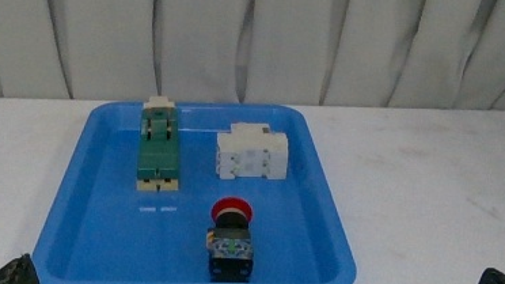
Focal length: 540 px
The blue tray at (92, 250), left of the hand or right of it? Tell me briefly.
From what I can see, left.

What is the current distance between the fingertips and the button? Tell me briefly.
It's 35.1cm.

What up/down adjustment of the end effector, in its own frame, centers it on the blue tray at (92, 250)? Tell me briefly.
Move 25.1cm down.

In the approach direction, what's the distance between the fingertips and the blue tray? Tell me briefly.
Approximately 29.7cm.

